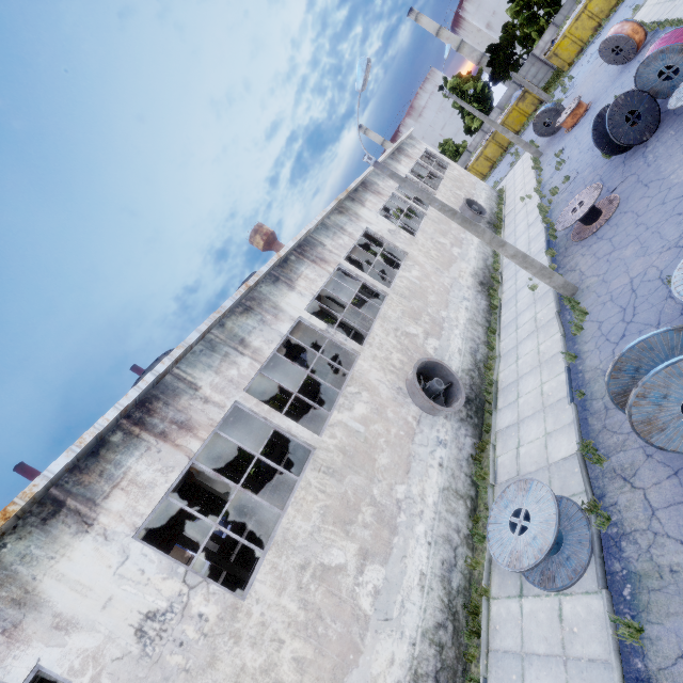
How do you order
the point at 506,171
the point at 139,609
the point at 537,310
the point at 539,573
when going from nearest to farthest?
the point at 139,609
the point at 539,573
the point at 537,310
the point at 506,171

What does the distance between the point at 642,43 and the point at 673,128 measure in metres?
12.9

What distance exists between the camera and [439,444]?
1148 cm

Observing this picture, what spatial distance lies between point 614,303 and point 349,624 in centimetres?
1121

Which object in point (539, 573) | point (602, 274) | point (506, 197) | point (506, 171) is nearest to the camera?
point (539, 573)

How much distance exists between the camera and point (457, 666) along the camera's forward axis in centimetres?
789

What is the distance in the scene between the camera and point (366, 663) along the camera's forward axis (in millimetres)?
7250

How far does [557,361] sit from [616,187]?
8.40 metres

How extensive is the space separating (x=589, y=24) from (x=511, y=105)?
8.33 m

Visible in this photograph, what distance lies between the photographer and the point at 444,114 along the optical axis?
71.3 m

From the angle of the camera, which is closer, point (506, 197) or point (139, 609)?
point (139, 609)

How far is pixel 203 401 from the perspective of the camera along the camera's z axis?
29.9 feet

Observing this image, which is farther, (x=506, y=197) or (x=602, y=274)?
(x=506, y=197)

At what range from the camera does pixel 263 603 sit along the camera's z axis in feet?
23.4

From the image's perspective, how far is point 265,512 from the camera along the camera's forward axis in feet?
35.4

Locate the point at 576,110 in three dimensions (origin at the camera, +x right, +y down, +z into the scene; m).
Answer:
(15.50, -15.22, 22.50)

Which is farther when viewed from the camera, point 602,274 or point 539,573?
point 602,274

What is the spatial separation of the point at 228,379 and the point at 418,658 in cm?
810

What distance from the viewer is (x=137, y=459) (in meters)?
7.73

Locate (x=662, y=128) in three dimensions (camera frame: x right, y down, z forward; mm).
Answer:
(12391, -8226, 13195)

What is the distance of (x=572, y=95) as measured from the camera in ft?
91.6

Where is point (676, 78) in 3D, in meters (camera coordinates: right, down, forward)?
(12.66, -9.95, 12.92)

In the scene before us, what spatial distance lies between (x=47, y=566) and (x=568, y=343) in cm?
1423
